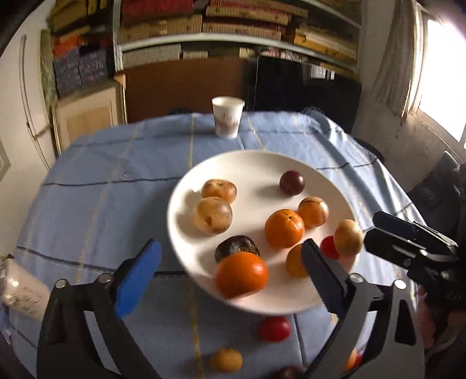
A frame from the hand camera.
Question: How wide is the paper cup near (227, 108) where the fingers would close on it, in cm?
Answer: 5.9 centimeters

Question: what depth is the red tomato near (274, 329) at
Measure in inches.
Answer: 4.9 inches

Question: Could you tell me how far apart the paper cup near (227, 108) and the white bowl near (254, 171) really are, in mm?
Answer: 158 millimeters

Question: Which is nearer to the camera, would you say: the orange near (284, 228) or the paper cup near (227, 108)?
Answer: The orange

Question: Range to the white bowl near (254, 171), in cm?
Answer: 30.2 centimeters

